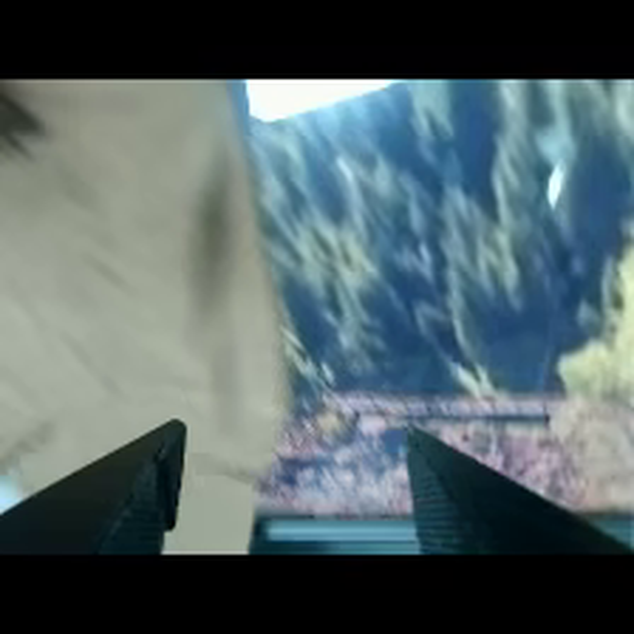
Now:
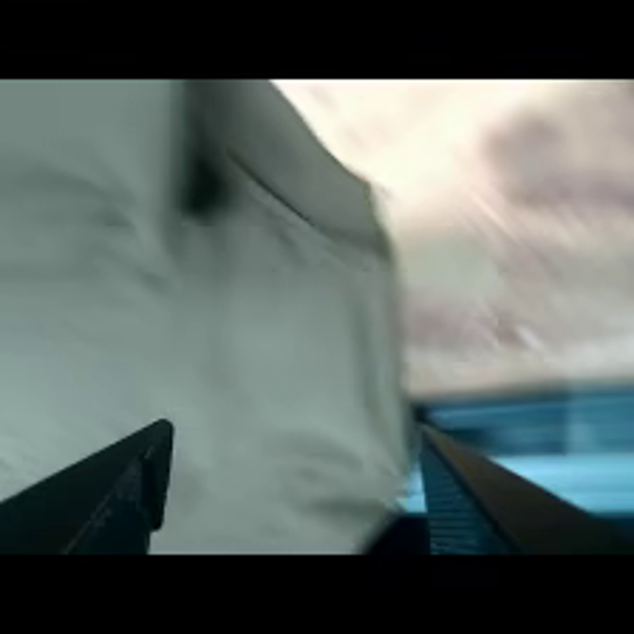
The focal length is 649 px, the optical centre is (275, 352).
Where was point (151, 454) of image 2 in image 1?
on the gripper
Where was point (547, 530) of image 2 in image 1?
on the gripper
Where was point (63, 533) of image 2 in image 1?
on the gripper
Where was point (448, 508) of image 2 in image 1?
on the gripper
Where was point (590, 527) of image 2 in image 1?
on the gripper
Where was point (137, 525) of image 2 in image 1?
on the gripper
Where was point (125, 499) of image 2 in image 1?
on the gripper
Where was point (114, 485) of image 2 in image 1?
on the gripper
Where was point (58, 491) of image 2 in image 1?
on the gripper
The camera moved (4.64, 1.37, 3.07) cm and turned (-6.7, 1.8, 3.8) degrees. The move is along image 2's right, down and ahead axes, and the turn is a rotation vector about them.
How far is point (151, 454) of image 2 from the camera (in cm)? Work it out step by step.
In image 1: it moves with the camera, so can't triangulate
Estimated depth ~ 14.7 cm
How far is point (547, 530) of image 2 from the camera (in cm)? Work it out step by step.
In image 1: it moves with the camera, so can't triangulate
Estimated depth ~ 10.7 cm
